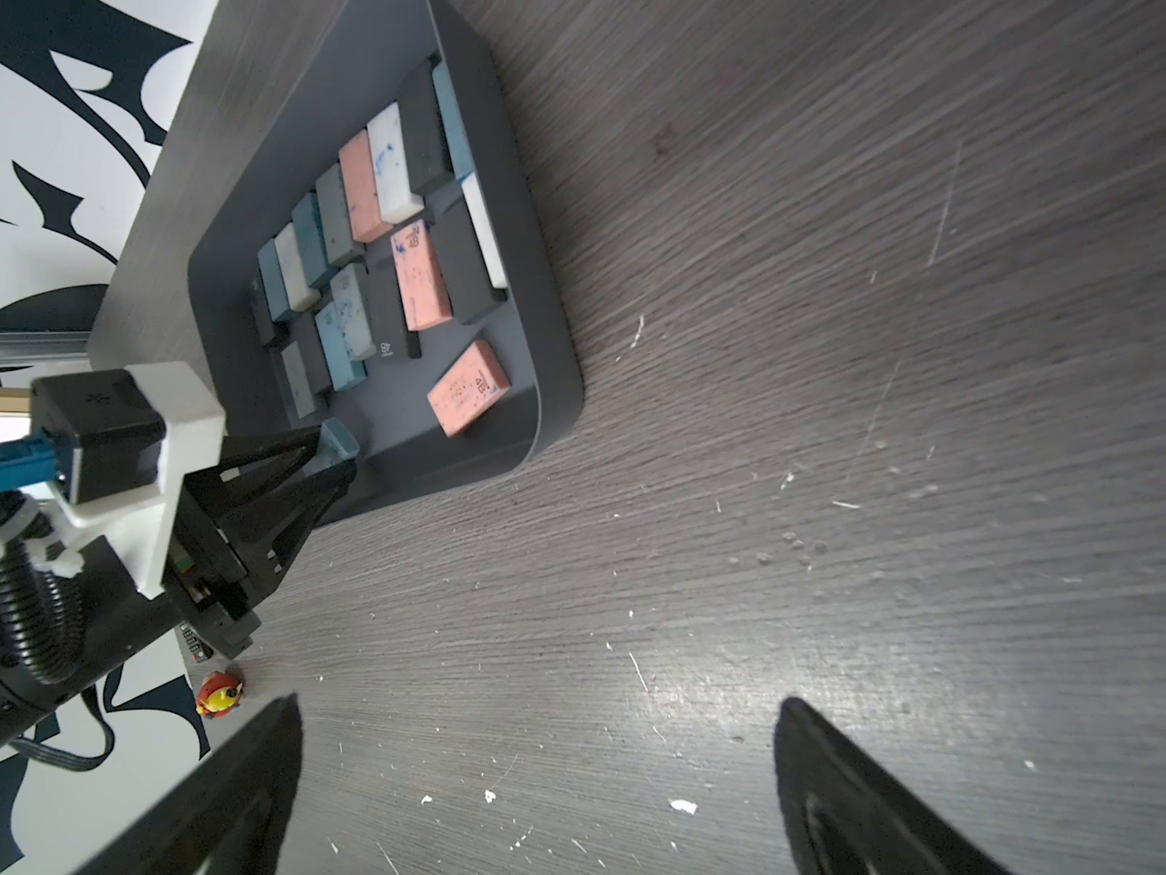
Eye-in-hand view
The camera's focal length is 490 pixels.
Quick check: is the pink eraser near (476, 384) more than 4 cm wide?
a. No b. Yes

a.

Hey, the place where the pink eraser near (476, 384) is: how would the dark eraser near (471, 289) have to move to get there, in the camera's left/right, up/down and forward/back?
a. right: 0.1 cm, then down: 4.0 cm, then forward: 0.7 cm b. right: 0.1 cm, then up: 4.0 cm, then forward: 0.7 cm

a.

